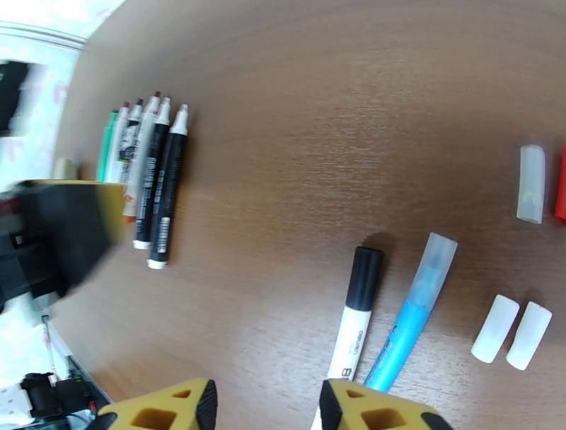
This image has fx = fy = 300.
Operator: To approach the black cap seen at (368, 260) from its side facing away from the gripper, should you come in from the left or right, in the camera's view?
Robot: right
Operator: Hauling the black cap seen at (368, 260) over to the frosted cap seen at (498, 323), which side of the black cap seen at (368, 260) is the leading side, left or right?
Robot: right
